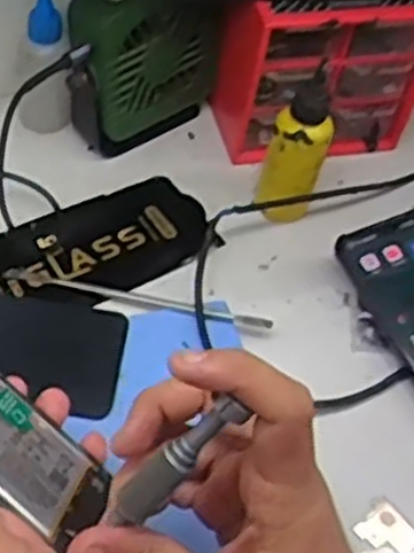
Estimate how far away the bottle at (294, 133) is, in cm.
55.9
